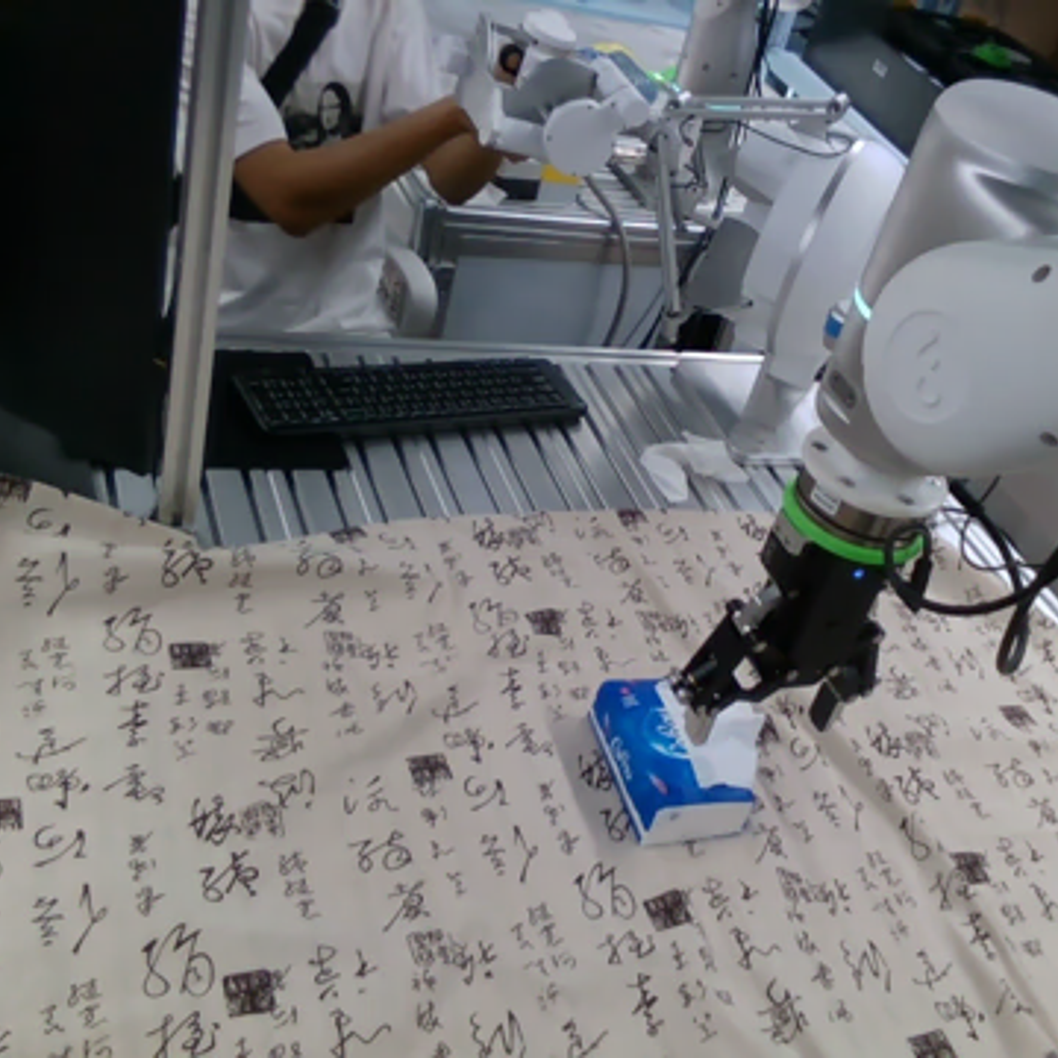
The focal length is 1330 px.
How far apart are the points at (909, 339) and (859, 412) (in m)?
0.178
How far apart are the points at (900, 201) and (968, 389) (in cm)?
19.5
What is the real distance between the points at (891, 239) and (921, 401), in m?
0.173
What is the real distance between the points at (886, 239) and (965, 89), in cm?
8.9
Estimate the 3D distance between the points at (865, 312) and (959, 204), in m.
0.091
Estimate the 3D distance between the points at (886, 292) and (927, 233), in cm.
12.2
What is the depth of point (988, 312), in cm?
52.8
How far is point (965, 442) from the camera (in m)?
0.548
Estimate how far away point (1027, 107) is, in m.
0.628
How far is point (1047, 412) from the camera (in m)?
0.518
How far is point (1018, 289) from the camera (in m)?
0.520
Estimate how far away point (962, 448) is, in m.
0.551
